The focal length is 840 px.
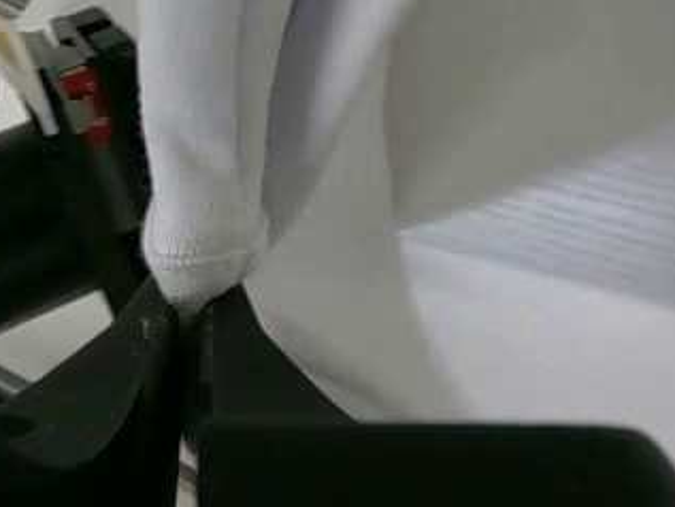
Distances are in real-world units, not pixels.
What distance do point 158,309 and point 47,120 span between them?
113mm

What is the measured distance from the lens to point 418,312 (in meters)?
0.313

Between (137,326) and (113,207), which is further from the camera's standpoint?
(113,207)

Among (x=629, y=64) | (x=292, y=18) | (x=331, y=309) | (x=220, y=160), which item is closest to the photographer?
(x=220, y=160)

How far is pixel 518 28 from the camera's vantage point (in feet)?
0.821

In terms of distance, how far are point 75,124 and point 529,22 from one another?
134 millimetres

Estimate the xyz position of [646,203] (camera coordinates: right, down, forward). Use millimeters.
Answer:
(88, -15, 253)

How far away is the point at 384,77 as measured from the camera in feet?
0.916

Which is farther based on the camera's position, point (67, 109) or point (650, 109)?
point (650, 109)

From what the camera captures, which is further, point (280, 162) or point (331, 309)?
point (331, 309)

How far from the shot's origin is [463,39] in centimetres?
26.0

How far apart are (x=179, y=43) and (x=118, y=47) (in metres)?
0.107

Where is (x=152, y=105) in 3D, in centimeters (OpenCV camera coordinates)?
(-2.8, -2.2, 12.2)

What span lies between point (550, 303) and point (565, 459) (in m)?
0.254

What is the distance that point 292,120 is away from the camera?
159 millimetres

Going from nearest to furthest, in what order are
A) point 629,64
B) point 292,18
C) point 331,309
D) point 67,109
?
point 292,18 < point 67,109 < point 629,64 < point 331,309

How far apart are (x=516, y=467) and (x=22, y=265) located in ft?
0.702

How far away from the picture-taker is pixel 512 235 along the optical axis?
28.0cm

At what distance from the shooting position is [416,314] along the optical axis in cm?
31.4

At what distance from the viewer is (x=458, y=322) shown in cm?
30.5

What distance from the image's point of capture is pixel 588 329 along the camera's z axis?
279 mm

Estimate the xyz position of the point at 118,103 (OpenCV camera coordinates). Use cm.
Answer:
(-5.9, -4.0, 21.6)

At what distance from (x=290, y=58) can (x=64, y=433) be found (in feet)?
0.321
